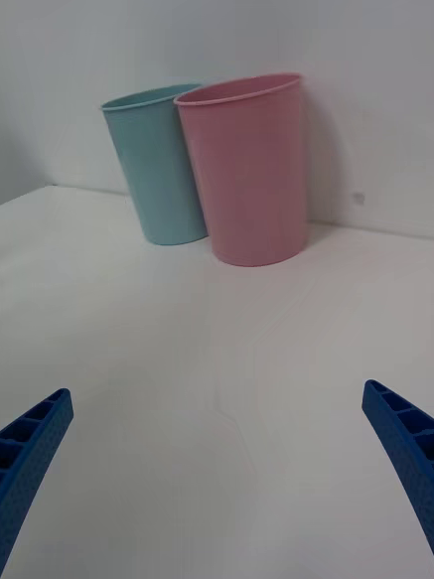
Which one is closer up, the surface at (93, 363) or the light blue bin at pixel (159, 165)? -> The surface at (93, 363)
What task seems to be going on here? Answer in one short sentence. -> The open gripper seems to be facing two containers, perhaps to pick one up or put something in one, but the exact task isn't clear.
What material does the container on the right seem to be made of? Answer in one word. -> Plastic
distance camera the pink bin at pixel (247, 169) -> About 477 millimetres
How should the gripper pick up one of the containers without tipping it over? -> Close the jaws gently around its sides and lift it straight up, keeping it level.
